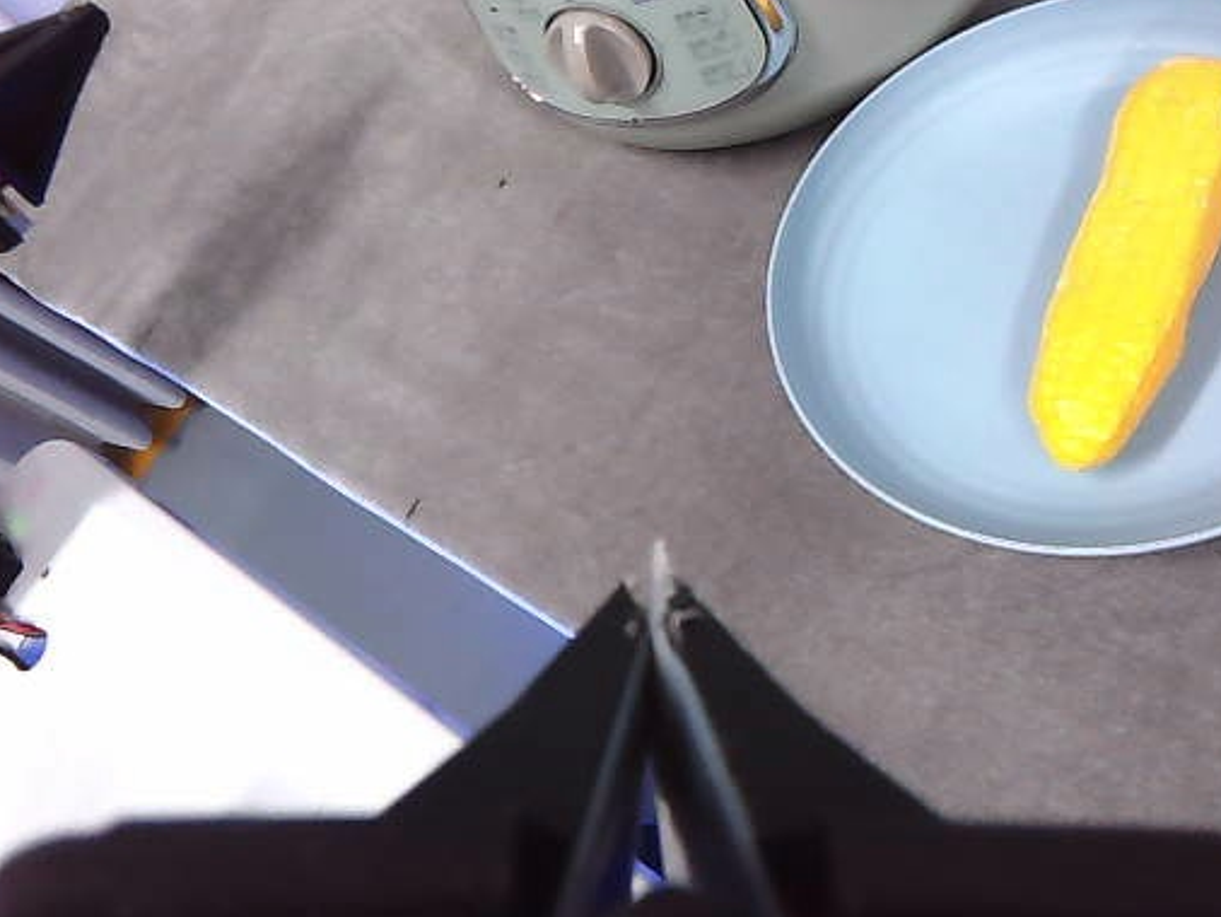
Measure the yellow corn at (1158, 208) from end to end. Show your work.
Actual size ≈ 12.9 cm
Endpoints: (1060, 465), (1215, 61)
Apparent size = √((1215 − 1060)² + (465 − 61)²) = 433 px
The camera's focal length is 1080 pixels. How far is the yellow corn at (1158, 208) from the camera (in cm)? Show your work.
Distance = focal length × actual size ÷ apparent size = 1080 × 12.9 ÷ 433 = 32.2 cm
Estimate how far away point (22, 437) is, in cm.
149.6
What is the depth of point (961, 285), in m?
0.365
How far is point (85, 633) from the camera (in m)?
0.474
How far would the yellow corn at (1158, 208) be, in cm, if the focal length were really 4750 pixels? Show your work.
Distance = focal length × actual size ÷ apparent size = 4750 × 12.9 ÷ 433 = 141.5 cm
